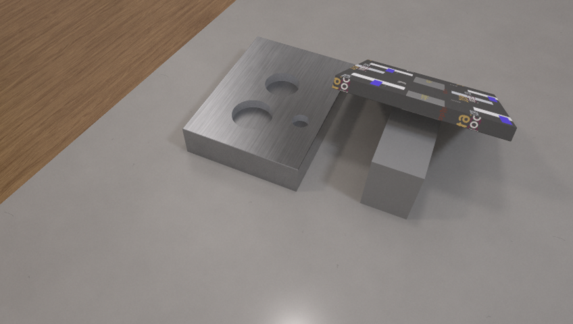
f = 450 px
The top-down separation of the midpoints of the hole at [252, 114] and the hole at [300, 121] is 54 mm.
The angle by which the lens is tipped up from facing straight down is 39 deg.
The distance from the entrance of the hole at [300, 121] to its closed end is 10 mm.
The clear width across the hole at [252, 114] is 46 mm.
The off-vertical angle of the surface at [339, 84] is 31 deg.
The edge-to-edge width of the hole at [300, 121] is 19 mm.
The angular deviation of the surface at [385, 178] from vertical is 0 deg.
